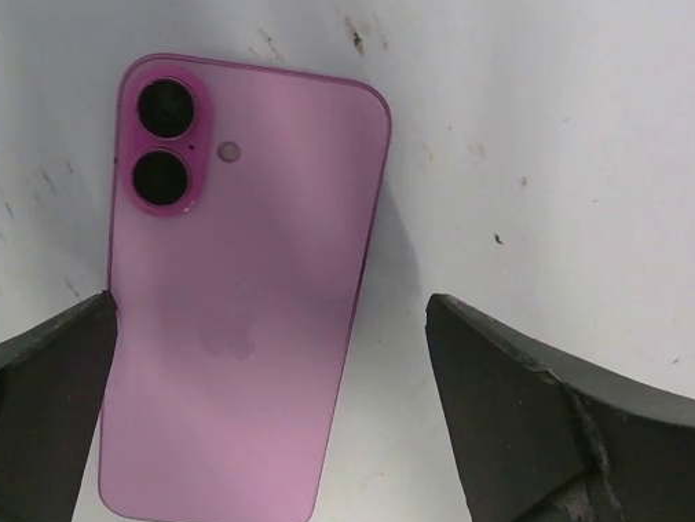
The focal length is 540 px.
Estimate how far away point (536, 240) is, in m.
0.161
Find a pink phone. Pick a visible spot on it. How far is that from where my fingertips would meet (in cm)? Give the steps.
Where the fingertips would meet: pixel (270, 305), depth ≈ 14.9 cm
Pink phone: pixel (248, 200), depth ≈ 15.4 cm
Ahead = object depth - fingertip depth = 15.4 - 14.9 = 0.5 cm
Right of the fingertips ≈ -0.6 cm
Down from the fingertips ≈ -2.9 cm
Total distance = sqrt(ahead^2 + right^2 + down^2) = sqrt(0.5^2 + (-0.6)^2 + (-2.9)^2) = 3.0 cm
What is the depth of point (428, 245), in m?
0.161
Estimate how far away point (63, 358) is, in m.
0.113
